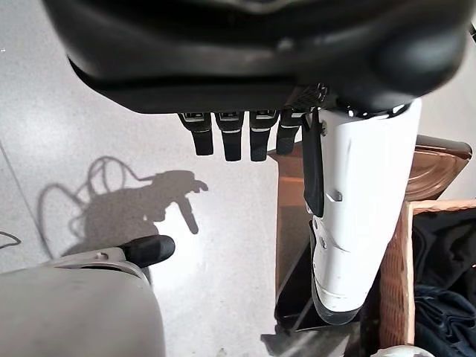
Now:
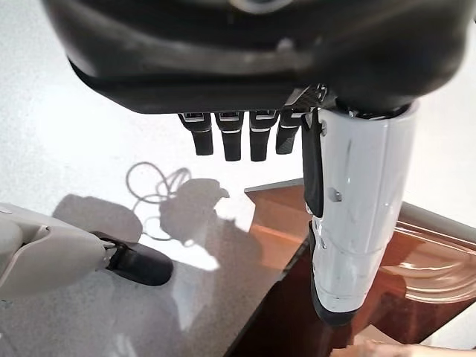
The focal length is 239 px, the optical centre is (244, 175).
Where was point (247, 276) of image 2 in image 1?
[290, 212]
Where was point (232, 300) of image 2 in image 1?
[284, 231]
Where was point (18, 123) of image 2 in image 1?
[75, 136]
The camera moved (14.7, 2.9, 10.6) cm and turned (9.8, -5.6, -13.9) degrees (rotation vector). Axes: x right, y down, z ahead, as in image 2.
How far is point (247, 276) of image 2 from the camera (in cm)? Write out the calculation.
In image 1: (290, 212)
Lens distortion: small
With the camera's turn undone = (290, 212) rotated by (-9.8, 5.6, 13.9) degrees = (301, 270)
Disparity in x = 301 - 247 = 54 px
Pixels from centre = 301 - 244 = 57 px
Depth = (focal length * move right - pixels from centre * move ahead) / disparity = (239 * 14.7 - 57 * 10.6) / 54 = (3513.3 - 604.2) / 54 = 2909.1 / 54 = 53.9 cm
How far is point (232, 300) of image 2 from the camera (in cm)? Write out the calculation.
In image 1: (284, 231)
Lens distortion: small
With the camera's turn undone = (284, 231) rotated by (-9.8, 5.6, 13.9) degrees = (290, 289)
Disparity in x = 290 - 232 = 58 px
Pixels from centre = 290 - 244 = 46 px
Depth = (focal length * move right - pixels from centre * move ahead) / disparity = (239 * 14.7 - 46 * 10.6) / 58 = (3513.3 - 487.6) / 58 = 3025.7 / 58 = 52.2 cm
